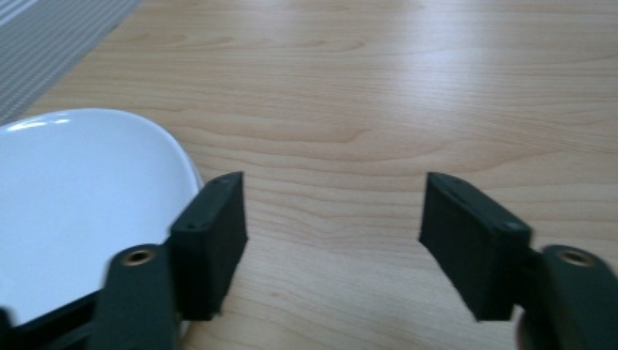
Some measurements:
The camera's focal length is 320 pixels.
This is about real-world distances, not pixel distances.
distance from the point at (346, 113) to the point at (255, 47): 11.6 centimeters
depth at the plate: 18.4 centimeters
